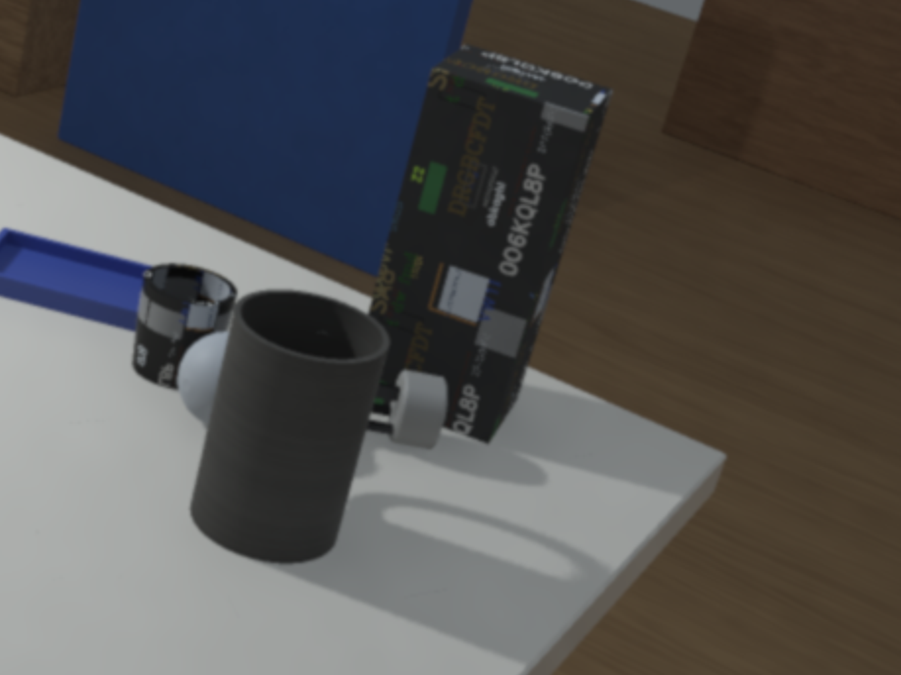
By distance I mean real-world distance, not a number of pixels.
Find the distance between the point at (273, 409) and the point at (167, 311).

7 inches

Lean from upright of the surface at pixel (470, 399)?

0°

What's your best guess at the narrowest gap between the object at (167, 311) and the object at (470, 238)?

3 inches

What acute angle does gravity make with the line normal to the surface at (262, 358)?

90°

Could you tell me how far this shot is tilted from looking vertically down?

67°

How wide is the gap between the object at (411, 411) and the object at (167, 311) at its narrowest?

3 inches

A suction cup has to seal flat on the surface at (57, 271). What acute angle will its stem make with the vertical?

0°

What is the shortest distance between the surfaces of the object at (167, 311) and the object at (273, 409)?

3 inches

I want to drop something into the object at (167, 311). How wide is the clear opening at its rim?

2 inches

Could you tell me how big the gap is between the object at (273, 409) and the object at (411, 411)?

2 inches

